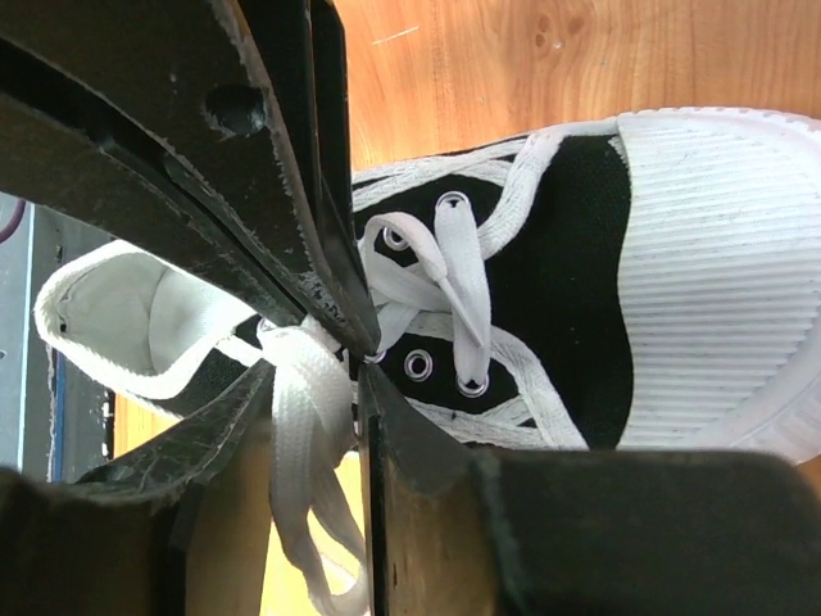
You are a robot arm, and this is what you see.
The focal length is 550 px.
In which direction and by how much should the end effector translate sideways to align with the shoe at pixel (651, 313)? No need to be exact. right: 72 mm
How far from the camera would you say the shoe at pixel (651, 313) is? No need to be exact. 116 mm
